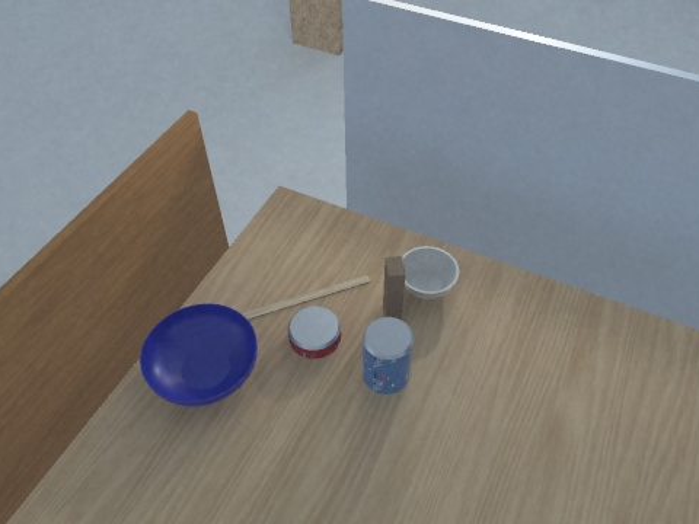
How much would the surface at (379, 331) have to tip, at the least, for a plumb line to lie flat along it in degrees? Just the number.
90
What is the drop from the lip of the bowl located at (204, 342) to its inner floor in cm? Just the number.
5.3
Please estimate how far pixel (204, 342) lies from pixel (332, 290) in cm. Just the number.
23.1
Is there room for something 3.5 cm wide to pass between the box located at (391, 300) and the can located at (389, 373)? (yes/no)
yes
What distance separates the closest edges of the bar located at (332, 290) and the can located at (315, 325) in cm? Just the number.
3.2
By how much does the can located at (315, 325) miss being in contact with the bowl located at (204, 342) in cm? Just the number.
5.2
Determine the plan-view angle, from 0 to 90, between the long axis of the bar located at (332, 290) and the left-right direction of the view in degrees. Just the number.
21
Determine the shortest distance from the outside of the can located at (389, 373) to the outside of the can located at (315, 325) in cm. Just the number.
5.3
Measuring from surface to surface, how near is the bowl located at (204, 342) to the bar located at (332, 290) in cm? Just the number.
2.7
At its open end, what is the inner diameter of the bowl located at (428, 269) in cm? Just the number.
9.4
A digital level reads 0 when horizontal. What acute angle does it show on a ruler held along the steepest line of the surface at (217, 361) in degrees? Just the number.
0
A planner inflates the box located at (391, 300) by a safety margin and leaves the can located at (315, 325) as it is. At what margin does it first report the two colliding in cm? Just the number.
7.6
